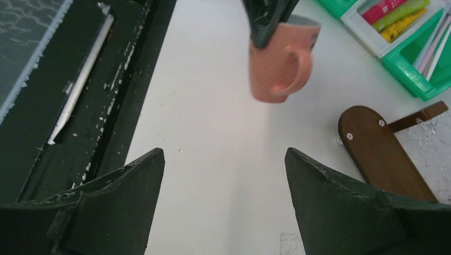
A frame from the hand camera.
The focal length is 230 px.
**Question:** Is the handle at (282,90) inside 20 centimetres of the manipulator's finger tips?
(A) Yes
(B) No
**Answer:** (A)

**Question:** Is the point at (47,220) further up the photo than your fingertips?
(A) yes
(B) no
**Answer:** (B)

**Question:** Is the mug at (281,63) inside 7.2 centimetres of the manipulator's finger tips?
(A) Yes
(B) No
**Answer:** (B)

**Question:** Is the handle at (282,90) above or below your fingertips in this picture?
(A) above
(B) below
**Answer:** (A)

